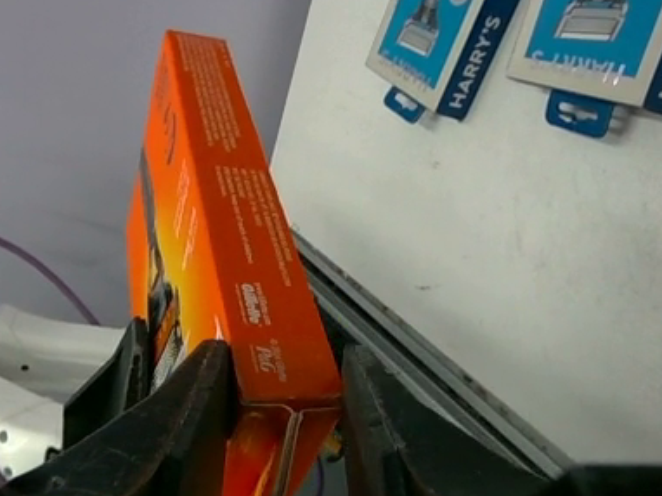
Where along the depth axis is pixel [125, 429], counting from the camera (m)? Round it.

approximately 0.09 metres

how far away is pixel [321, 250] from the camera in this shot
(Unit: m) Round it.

approximately 0.74 metres

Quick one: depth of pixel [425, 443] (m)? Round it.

approximately 0.09 metres

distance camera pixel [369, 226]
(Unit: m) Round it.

approximately 0.67 metres

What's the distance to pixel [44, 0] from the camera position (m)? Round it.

approximately 0.68 metres

